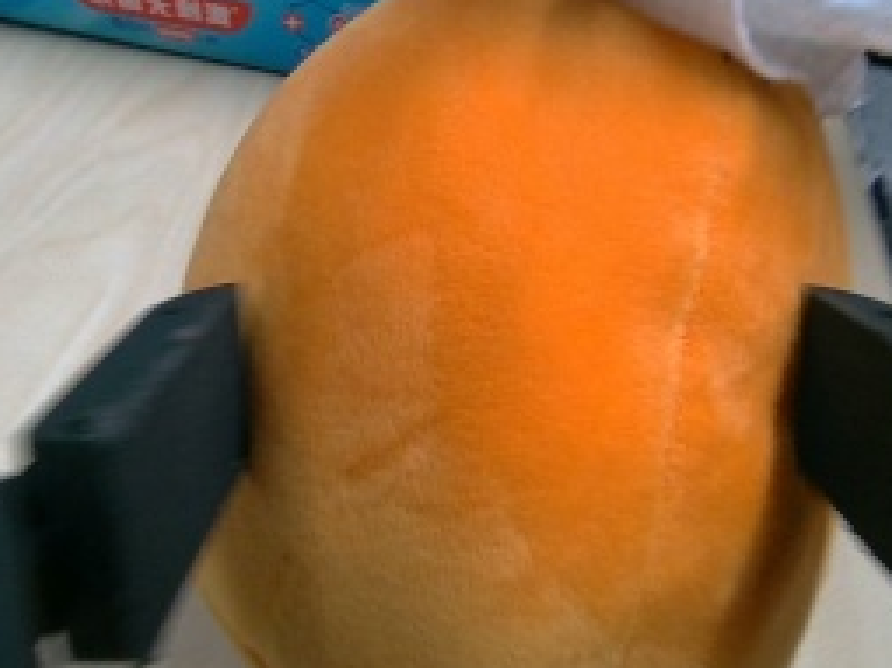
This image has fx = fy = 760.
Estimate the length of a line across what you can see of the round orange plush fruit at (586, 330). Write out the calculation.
True size ≈ 6.6 cm
Endpoints: (246, 330), (792, 330)
Size in the image = 792 − 246 = 546 px
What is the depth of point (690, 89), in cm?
9.2
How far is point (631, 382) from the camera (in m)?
0.080
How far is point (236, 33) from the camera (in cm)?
25.5
